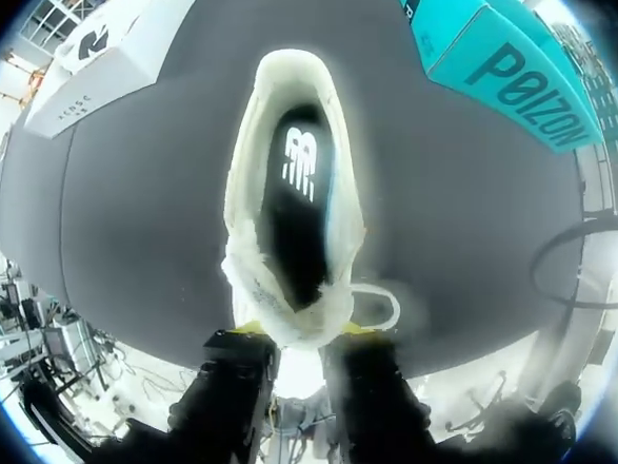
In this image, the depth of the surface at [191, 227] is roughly 21.6cm.
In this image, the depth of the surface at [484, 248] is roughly 22.2cm.
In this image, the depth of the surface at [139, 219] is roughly 21.5cm.
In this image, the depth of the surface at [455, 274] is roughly 22.2cm.
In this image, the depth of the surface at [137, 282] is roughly 21.8cm.
